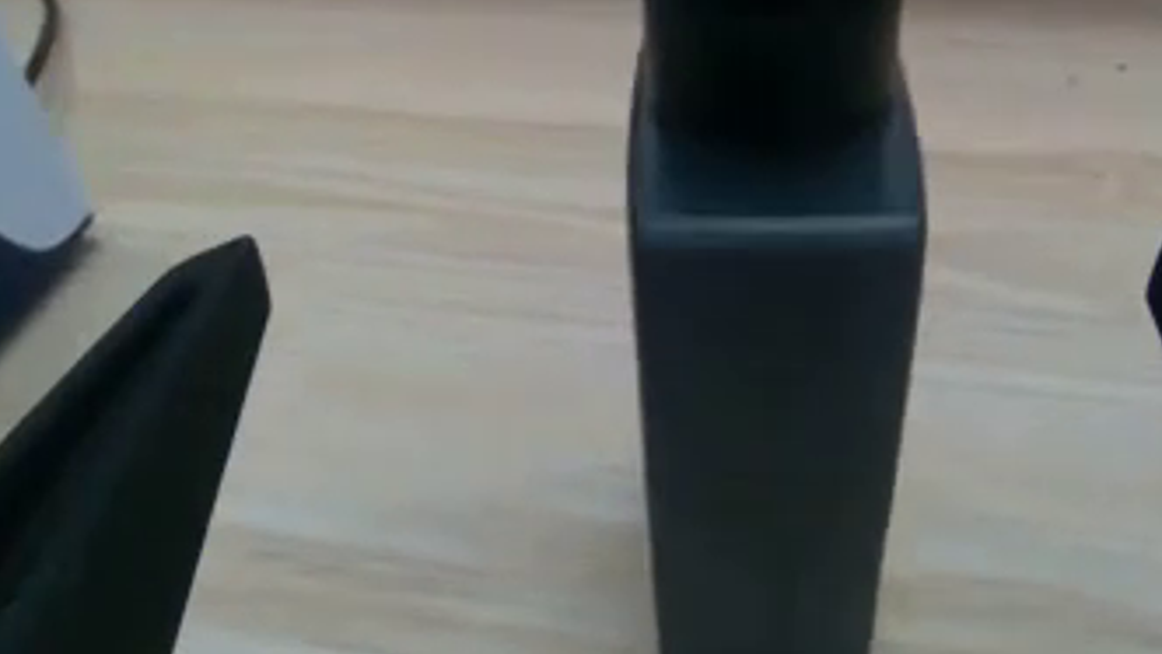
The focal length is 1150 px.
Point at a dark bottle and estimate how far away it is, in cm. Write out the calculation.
Location: (771, 127)
Edge pixels: (632, 238), (922, 230)
Size in pixels = √((922 - 632)² + (238 - 230)²) = 290 px
Physical size ≈ 3.0 cm
Depth = focal length × physical size / size in pixels = 1150 × 3.0 / 290 = 11.9 cm
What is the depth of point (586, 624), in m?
0.208
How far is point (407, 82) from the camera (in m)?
0.358
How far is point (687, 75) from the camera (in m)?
0.120
